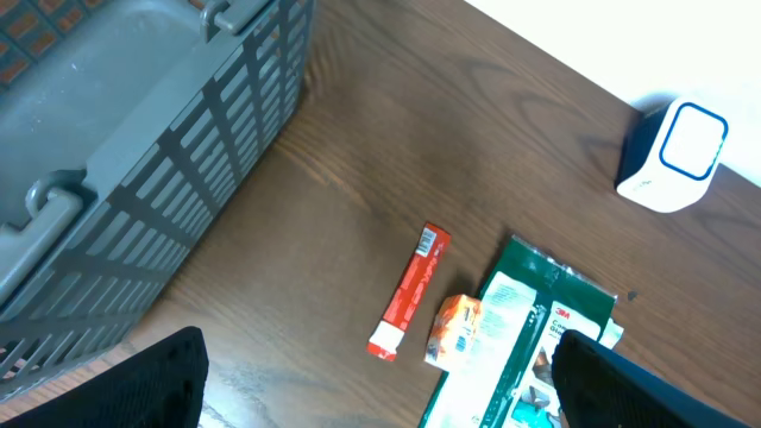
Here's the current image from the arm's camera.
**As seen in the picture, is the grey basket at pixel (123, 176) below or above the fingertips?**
above

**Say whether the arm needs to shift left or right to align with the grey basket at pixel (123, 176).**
left

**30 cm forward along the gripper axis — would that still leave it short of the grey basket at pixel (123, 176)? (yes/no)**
no

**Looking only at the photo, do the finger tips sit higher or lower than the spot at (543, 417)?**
higher

